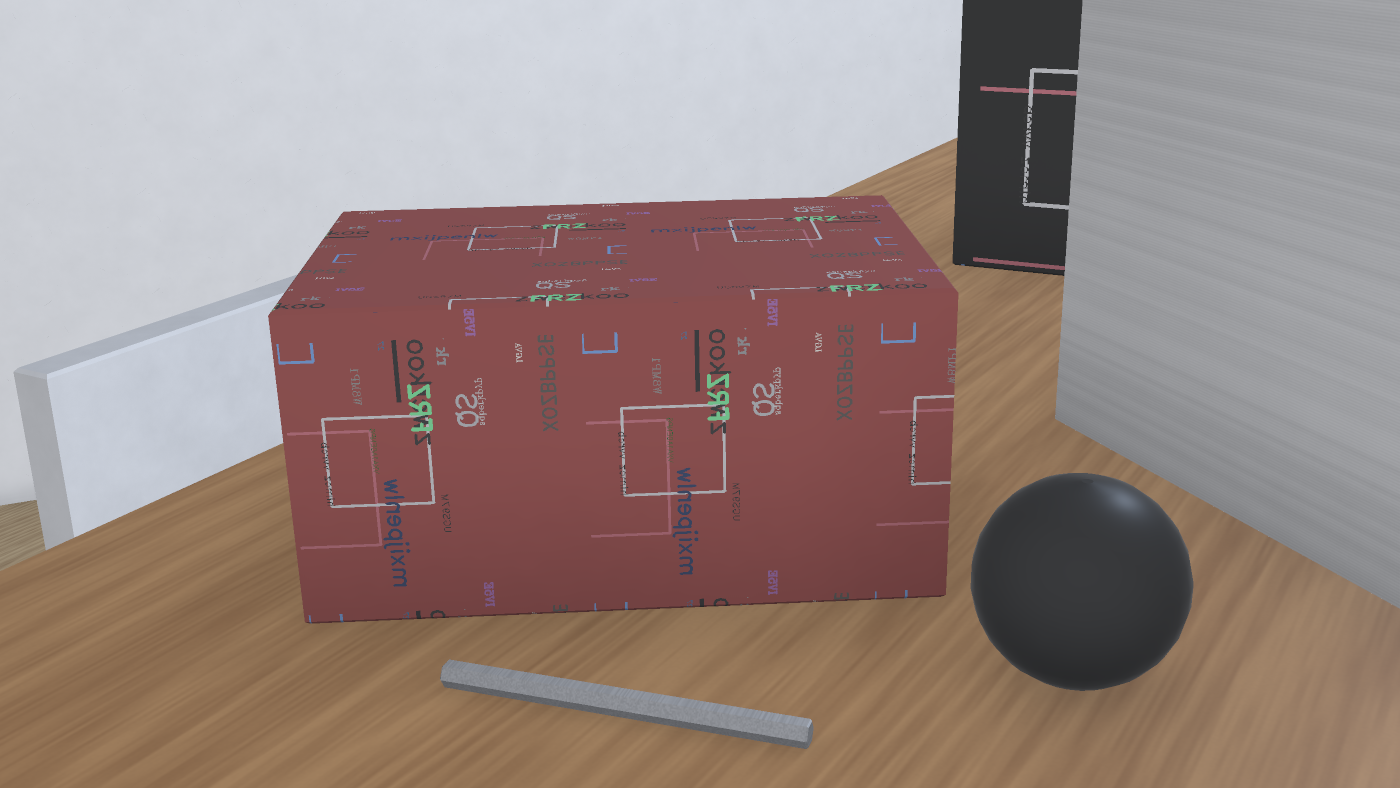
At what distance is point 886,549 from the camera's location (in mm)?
314

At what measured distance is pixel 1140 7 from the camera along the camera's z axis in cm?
35.7

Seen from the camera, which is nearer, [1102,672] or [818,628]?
[1102,672]

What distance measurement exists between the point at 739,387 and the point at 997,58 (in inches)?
10.95

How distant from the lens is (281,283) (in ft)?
6.184

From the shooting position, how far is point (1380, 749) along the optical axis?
0.263 metres

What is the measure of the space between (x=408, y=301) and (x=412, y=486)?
0.037m

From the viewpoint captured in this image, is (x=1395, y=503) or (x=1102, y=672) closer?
(x=1102, y=672)

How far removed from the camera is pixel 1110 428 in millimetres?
392

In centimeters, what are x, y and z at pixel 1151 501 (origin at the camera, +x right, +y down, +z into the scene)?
(8.2, 1.9, 27.5)

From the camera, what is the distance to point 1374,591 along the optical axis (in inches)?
12.45

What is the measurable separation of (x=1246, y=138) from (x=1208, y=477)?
0.264 feet

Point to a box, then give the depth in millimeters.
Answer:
(616,408), 300 millimeters

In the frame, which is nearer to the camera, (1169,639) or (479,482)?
(1169,639)

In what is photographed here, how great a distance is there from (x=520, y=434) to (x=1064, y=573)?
108 millimetres

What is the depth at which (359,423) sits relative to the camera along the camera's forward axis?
0.977 feet

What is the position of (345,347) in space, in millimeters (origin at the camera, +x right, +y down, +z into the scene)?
(-68, -9, 292)

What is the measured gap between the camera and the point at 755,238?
335 mm
